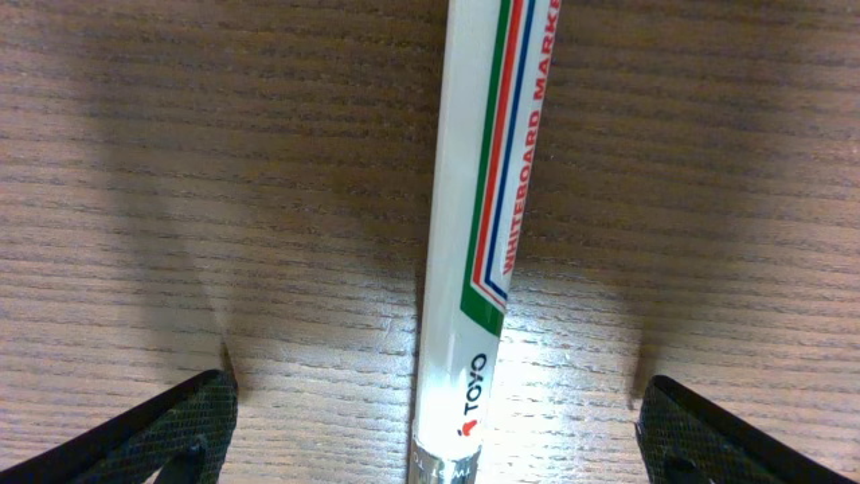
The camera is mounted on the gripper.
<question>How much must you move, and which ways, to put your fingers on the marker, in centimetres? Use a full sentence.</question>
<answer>The three-part move needed to put the fingertips on the marker is 1.0 centimetres right, 7.1 centimetres up and 0.7 centimetres back.</answer>
